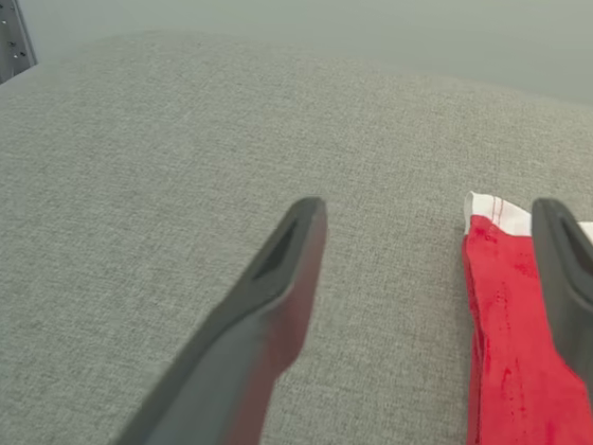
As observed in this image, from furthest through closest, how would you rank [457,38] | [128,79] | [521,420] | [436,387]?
[457,38] → [128,79] → [436,387] → [521,420]

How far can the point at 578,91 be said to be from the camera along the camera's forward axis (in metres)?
0.633

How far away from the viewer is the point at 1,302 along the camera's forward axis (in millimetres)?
225

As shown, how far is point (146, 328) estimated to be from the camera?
213mm

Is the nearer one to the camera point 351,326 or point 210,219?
point 351,326

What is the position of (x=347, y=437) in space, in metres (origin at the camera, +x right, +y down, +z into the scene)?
(0.018, 0.072, 0.177)

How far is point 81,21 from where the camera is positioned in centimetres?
80.3

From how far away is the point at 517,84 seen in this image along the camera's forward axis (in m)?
0.654

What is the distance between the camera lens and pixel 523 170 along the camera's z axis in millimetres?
281

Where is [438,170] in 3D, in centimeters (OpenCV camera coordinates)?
(8.0, -3.0, 28.0)

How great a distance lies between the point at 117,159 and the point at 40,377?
12.3 cm

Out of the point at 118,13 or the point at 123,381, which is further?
the point at 118,13

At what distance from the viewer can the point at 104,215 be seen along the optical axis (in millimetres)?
258

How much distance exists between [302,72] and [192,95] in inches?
3.08

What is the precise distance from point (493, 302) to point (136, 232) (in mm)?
159

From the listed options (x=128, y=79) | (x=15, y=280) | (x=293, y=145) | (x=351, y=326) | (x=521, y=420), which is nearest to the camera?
(x=521, y=420)

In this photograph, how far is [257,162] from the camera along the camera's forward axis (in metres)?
0.285

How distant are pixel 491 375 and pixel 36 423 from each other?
5.96 inches

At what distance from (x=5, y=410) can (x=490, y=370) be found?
0.533ft

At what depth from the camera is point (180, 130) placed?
1.006 feet

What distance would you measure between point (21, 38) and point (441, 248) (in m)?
0.806

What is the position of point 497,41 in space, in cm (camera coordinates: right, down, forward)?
(26.3, -24.0, 62.9)

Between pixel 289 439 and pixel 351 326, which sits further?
pixel 351 326
